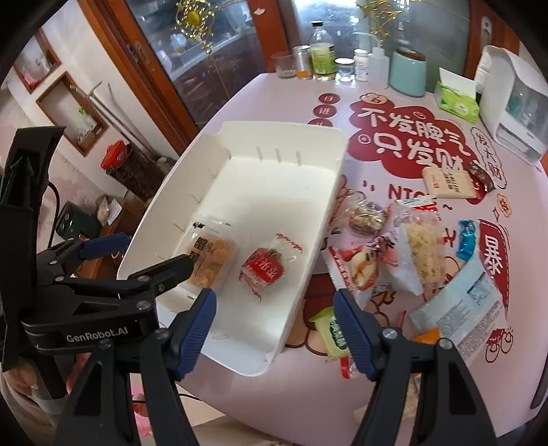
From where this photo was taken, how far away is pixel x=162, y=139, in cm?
About 111.7 centimeters
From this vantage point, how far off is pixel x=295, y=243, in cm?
About 29.0 centimeters
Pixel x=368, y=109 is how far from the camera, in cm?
About 39.2 centimeters
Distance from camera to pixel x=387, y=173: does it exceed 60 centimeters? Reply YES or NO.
NO
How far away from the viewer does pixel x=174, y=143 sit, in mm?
About 1131 millimeters
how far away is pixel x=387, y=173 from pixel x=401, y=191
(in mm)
About 41 millimeters
